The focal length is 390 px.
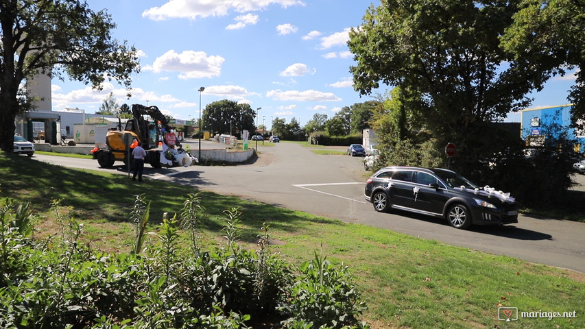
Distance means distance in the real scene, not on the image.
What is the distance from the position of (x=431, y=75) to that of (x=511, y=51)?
4.30m

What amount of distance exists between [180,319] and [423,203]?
10.8 m

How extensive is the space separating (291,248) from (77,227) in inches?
149

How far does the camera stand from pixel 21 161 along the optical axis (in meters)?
15.0

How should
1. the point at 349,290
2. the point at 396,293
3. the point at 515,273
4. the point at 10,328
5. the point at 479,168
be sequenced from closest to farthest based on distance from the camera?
the point at 10,328, the point at 349,290, the point at 396,293, the point at 515,273, the point at 479,168

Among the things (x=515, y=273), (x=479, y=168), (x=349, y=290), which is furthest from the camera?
(x=479, y=168)

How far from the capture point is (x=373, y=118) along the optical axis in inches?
1189

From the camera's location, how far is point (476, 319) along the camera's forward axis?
4.34 meters

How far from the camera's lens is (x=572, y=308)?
491 centimetres

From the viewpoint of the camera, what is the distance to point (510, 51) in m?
13.6

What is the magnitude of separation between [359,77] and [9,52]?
15.8 m

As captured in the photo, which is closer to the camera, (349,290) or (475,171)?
(349,290)

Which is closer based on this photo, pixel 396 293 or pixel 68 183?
pixel 396 293

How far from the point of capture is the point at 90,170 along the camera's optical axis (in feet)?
61.8

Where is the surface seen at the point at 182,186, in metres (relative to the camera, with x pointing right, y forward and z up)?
(-4.78, 17.16, -0.94)

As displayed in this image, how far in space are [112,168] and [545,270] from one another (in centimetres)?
2226

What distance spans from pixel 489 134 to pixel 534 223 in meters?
5.26

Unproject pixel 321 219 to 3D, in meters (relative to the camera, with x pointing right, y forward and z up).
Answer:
(0.80, 10.95, -1.54)

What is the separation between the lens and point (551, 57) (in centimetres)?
1383

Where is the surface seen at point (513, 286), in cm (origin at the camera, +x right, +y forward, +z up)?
(313, 557, -172)

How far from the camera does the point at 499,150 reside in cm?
1656

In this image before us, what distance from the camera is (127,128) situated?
23.7 metres

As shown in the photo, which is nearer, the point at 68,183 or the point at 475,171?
the point at 68,183
